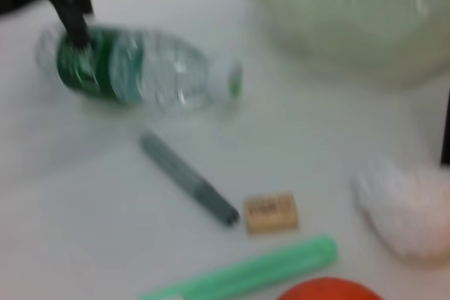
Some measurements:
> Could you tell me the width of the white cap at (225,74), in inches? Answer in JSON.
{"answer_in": 1.1}
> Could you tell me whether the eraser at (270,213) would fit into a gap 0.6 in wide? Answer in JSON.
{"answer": false}
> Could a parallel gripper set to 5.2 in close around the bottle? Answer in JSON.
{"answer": true}
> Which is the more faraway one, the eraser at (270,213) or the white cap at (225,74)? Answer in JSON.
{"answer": "white cap"}
